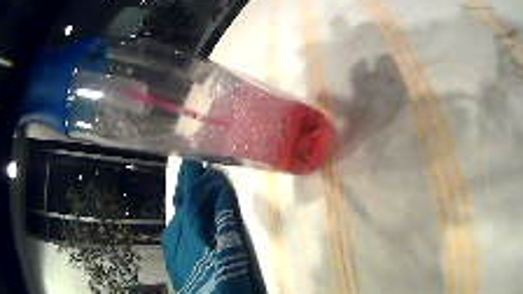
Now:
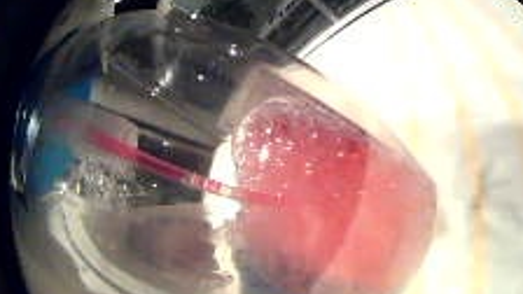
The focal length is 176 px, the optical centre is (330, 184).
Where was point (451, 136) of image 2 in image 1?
[297, 37]
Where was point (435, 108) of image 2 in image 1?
[289, 24]
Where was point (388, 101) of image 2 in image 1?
[260, 40]
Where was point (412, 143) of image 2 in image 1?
[268, 61]
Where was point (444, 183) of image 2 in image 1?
[287, 76]
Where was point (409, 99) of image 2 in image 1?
[273, 29]
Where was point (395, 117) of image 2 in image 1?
[261, 49]
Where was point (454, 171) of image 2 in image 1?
[295, 62]
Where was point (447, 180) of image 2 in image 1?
[289, 73]
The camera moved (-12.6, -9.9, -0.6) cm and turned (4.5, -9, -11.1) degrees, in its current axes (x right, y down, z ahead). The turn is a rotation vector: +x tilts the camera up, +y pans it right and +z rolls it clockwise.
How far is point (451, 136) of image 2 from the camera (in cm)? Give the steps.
Same point in image 1: (297, 37)
Lens distortion: too large to triangulate
Depth by eye ≈ 18.2 cm
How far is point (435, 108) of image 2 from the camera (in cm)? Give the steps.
Same point in image 1: (289, 24)
Lens distortion: too large to triangulate
Depth by eye ≈ 20.3 cm
